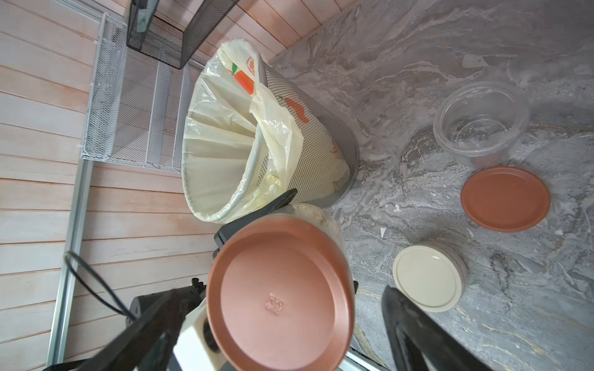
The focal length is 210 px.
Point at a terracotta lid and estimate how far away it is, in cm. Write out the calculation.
Pixel: (279, 295)
Edge pixels: (207, 288), (353, 288)
Apparent size = 353 - 207 = 146 px
Real size ~ 7.8 cm
Distance from the camera = focal length * real size / apparent size = 210 * 7.8 / 146 = 11.2 cm
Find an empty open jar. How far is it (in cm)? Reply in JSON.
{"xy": [482, 125], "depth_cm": 31.3}
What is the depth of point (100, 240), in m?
0.593
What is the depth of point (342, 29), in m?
0.509
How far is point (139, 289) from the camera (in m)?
0.650
